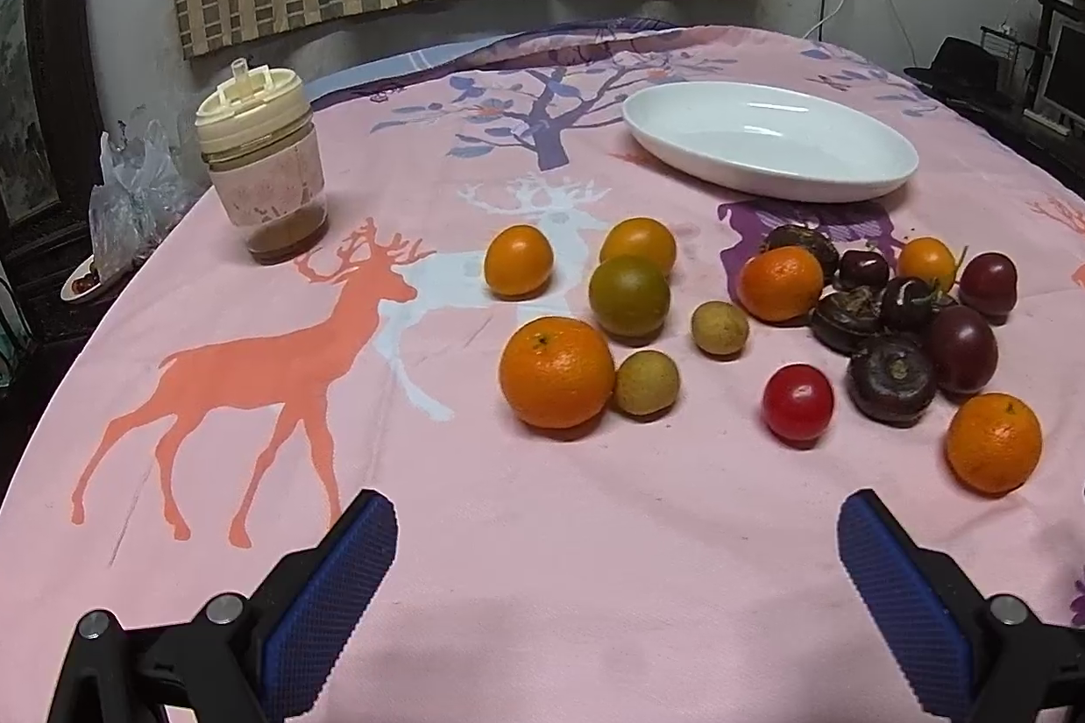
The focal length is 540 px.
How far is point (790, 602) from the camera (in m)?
0.151
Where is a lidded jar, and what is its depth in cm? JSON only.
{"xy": [264, 165], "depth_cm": 26.8}
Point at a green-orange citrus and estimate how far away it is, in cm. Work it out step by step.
Pixel: (629, 294)
Edge pixels: (588, 299), (670, 299)
Size in the image = 670 - 588 = 82 px
True size ≈ 3.8 cm
Depth = focal length * true size / size in the image = 540 * 3.8 / 82 = 25.0 cm
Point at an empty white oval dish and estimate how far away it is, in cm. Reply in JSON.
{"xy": [769, 140], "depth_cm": 45.4}
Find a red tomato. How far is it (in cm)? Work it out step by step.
Pixel: (798, 403)
Edge pixels: (779, 441), (816, 368)
Size in the image = sqrt((816 - 779)^2 + (441 - 368)^2) = 82 px
True size ≈ 3.2 cm
Depth = focal length * true size / size in the image = 540 * 3.2 / 82 = 21.1 cm
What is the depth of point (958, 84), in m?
1.092
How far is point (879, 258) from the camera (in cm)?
27.5
